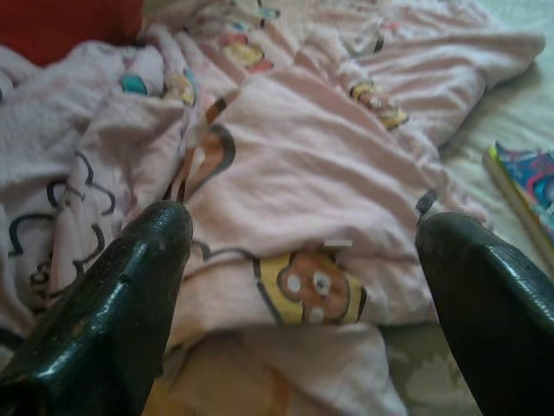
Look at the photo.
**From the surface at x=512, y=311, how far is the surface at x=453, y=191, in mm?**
Around 276 millimetres

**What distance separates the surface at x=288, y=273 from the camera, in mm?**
Around 205 millimetres

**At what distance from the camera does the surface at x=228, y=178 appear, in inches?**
Around 9.7 inches

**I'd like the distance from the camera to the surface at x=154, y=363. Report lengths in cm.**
Around 7.6 centimetres

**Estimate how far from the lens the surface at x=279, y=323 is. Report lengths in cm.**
Around 19.0 centimetres

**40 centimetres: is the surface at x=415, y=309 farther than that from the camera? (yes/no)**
No

